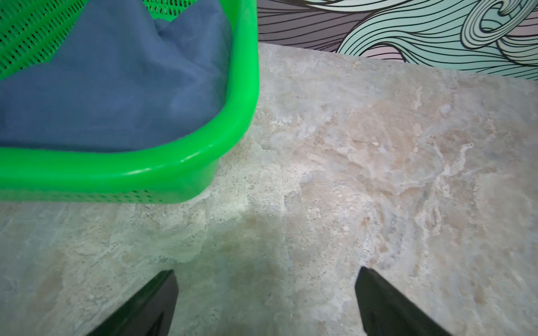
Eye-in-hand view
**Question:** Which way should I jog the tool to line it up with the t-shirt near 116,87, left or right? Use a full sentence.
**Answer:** Relative to the gripper, the t-shirt near 116,87 is on the left.

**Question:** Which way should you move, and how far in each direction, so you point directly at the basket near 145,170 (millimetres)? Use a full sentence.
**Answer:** Aiming the tool tip at the basket near 145,170 without moving forward requires 49 millimetres left and 54 millimetres up.

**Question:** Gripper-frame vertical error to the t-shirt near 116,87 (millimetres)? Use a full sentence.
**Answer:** In the wrist view, the vertical jog that puts the tool tip in line with the t-shirt near 116,87 is 74 millimetres up.

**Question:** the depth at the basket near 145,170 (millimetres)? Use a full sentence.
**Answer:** Judging by eye, the basket near 145,170 is 76 millimetres from the camera.

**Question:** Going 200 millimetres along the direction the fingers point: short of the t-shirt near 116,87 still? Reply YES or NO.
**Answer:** NO

